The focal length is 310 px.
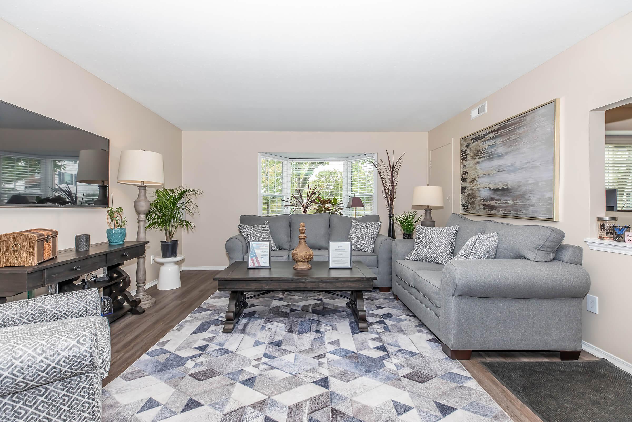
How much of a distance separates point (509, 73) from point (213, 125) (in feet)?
13.4

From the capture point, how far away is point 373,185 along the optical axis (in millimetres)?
5715

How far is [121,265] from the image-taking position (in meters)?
3.37

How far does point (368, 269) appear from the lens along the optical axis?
3.06 meters

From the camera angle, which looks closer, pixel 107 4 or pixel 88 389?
pixel 88 389

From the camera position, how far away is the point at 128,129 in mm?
3730

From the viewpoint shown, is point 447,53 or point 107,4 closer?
point 107,4

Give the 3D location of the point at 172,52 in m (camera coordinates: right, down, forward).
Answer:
(-1.21, -1.33, 2.61)

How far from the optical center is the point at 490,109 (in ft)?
11.9

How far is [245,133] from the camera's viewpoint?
5.39 m

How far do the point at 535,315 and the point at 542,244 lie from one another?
52 centimetres

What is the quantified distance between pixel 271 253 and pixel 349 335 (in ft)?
4.20

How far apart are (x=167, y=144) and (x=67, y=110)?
6.64ft

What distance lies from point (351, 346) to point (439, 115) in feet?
11.5

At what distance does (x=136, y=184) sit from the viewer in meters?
3.61

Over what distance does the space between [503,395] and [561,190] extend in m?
1.81

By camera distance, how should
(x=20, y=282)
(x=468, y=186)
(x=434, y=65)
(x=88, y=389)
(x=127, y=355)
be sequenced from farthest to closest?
(x=468, y=186), (x=434, y=65), (x=127, y=355), (x=20, y=282), (x=88, y=389)

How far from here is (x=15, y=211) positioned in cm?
230

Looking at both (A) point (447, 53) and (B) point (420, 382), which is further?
(A) point (447, 53)

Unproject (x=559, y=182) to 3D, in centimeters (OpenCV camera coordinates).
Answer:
(209, -24, 267)

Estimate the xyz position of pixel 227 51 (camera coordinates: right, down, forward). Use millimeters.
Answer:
(-741, -1332, 2592)

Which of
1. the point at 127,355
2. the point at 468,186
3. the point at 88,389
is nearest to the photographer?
the point at 88,389

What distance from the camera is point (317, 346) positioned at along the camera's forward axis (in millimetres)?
2428
